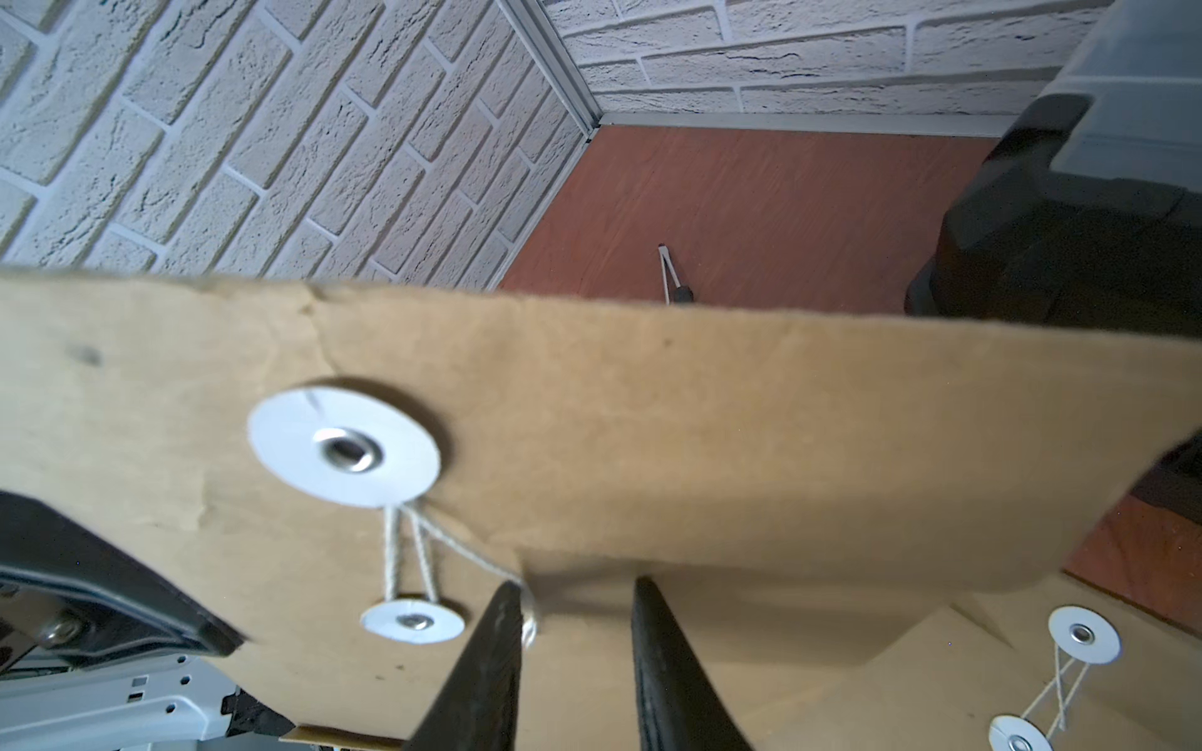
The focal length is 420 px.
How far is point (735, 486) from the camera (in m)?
0.069
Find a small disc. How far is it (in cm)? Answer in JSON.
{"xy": [415, 621], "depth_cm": 10.9}
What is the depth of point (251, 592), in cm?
11.0
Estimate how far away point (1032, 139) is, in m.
0.165
